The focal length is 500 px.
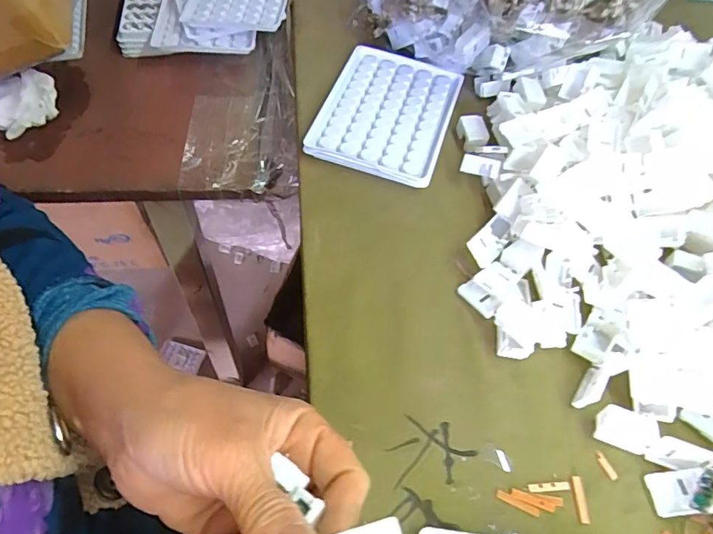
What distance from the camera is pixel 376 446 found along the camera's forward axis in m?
0.269

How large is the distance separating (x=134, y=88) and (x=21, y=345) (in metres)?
0.308

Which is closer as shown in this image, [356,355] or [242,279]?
[356,355]

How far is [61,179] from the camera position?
0.387 meters

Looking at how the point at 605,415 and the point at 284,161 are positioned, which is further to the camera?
the point at 284,161

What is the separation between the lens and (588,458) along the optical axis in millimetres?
276

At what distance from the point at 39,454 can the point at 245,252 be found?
97.7 centimetres

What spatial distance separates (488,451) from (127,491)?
0.179 metres

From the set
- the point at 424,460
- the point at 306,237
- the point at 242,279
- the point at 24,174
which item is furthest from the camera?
the point at 242,279

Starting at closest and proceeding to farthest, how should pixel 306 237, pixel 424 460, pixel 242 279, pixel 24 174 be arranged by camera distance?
pixel 424 460
pixel 306 237
pixel 24 174
pixel 242 279

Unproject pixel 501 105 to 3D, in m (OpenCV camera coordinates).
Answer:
(0.108, -0.121, 0.378)

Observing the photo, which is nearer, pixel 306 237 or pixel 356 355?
pixel 356 355

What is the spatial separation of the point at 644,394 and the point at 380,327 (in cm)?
14.7

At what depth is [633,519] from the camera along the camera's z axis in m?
0.263

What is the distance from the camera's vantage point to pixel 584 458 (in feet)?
0.906

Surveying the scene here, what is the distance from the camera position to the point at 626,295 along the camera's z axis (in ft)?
1.010

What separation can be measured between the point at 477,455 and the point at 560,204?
0.164 m

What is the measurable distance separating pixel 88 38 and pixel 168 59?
89 mm

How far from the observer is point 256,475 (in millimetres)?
199

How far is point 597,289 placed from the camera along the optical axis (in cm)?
31.5

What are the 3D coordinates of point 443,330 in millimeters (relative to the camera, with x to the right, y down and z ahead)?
(52, 38, 304)

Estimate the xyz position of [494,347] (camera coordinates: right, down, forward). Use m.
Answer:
(0.080, 0.047, 0.301)

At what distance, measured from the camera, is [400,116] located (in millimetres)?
384
